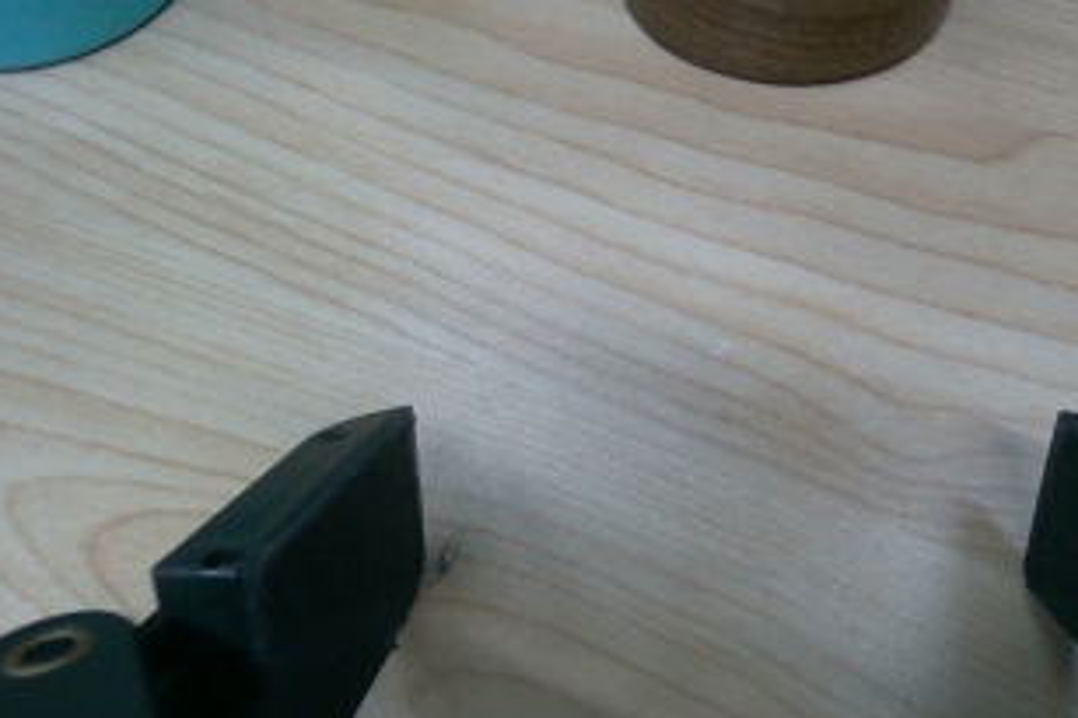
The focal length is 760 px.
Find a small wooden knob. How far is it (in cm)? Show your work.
Pixel: (789, 43)
Opposite edges: (663, 42), (922, 42)
Size in the image = 922 - 663 = 259 px
Actual size ≈ 4.9 cm
Depth = focal length · actual size / size in the image = 760 · 4.9 / 259 = 14.4 cm
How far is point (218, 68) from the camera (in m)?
0.147
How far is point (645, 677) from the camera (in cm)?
9.4
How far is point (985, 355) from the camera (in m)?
0.115
